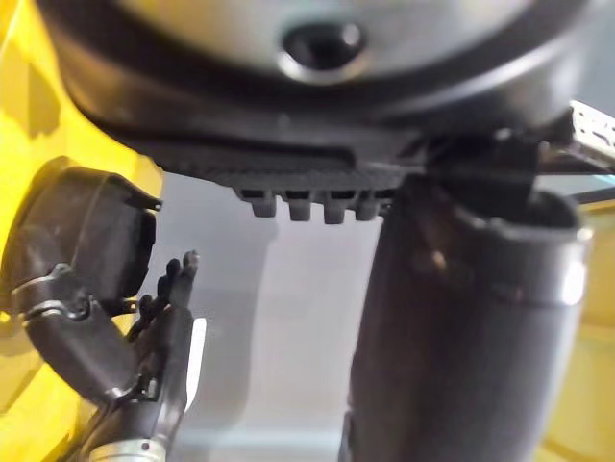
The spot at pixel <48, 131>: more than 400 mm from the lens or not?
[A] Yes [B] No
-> [B]
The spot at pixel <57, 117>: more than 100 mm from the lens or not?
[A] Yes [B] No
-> [A]
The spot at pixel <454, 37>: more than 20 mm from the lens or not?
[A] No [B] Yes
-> [B]
